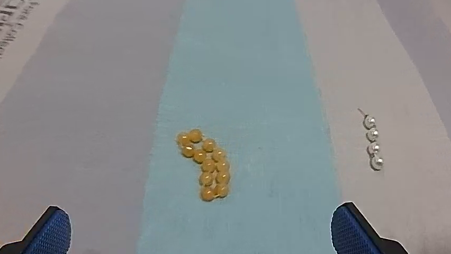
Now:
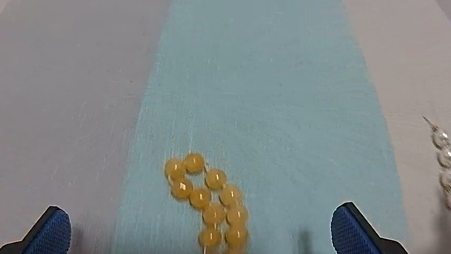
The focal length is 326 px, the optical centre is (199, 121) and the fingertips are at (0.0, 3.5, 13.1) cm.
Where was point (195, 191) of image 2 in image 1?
[196, 151]
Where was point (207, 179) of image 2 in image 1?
[203, 145]
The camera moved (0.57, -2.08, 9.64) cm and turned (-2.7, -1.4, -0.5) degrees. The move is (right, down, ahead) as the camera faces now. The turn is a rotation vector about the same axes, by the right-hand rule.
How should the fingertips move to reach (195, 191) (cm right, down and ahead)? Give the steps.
Match in image 1: (196, 151)
Lens distortion: small
Corrected for the turn = (196, 151) rotated by (2.7, 1.4, 0.5) degrees = (204, 136)
Parallax in y = 136 - 191 = -55 px
Pixels from centre = 136 - 121 = 15 px
Depth = (focal length · move down - pixels from centre · move ahead) / parallax = (326 · (-2.08) - 15 · 9.64) / (-55) = (-678.08 - 144.6) / (-55) = -822.68 / (-55) = 15.0 cm
Right of the camera = (x - centre x) · depth / focal length = (195 - 199) · 15.0 / 326 = -0.2 cm
Down from the camera = (y - centre y) · depth / focal length = (191 - 121) · 15.0 / 326 = 3.2 cm
Offset = (right, down, depth) - fingertips = (-0.2, 3.2, 15.0) - (0.0, 3.5, 13.1) = (-0.2, -0.3, 1.9) cm
If I closed now, would that point be between the fingertips? no
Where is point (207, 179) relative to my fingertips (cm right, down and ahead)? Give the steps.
Match in image 1: (203, 145)
Lens distortion: small
Corrected for the turn = (203, 145) rotated by (2.7, 1.4, 0.5) degrees = (211, 130)
Parallax in y = 130 - 179 = -49 px
Pixels from centre = 130 - 121 = 9 px
Depth = (focal length · move down - pixels from centre · move ahead) / parallax = (326 · (-2.08) - 9 · 9.64) / (-49) = (-678.08 - 86.76) / (-49) = -764.84 / (-49) = 15.6 cm
Right of the camera = (x - centre x) · depth / focal length = (207 - 199) · 15.6 / 326 = 0.4 cm
Down from the camera = (y - centre y) · depth / focal length = (179 - 121) · 15.6 / 326 = 2.8 cm
Offset = (right, down, depth) - fingertips = (0.4, 2.8, 15.6) - (0.0, 3.5, 13.1) = (0.4, -0.7, 2.5) cm
If I closed now, would that point be between the fingertips? no
